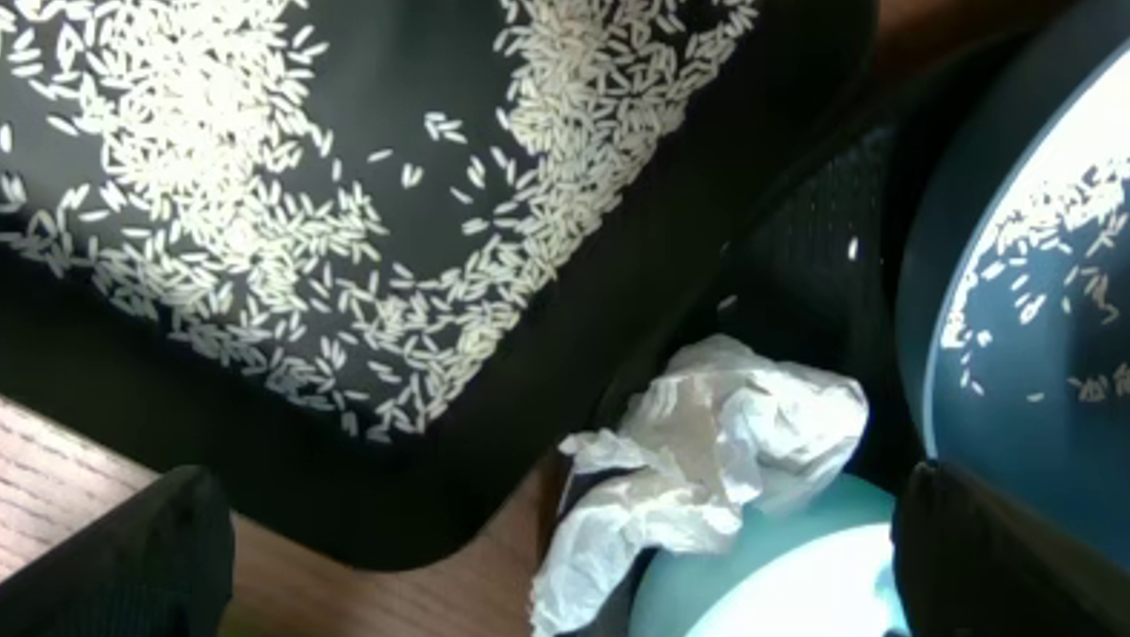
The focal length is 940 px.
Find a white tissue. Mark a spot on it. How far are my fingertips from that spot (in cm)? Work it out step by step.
Where the fingertips would meet: pixel (557, 515), depth ≈ 9.5 cm
White tissue: pixel (741, 428), depth ≈ 24.0 cm
Ahead = object depth - fingertip depth = 24.0 - 9.5 = 14.5 cm
Right of the fingertips ≈ 4.6 cm
Down from the fingertips ≈ 2.9 cm
Total distance = sqrt(ahead^2 + right^2 + down^2) = sqrt(14.5^2 + 4.6^2 + 2.9^2) = 15.5 cm
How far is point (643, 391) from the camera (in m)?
0.246
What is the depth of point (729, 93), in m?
0.244
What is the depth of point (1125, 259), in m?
0.282
